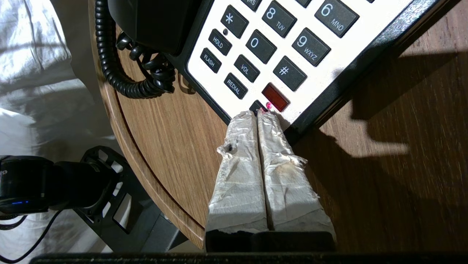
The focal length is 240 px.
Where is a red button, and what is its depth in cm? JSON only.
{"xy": [272, 94], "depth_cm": 11.7}
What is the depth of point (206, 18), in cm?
12.6
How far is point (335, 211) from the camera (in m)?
0.151
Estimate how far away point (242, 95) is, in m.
0.129
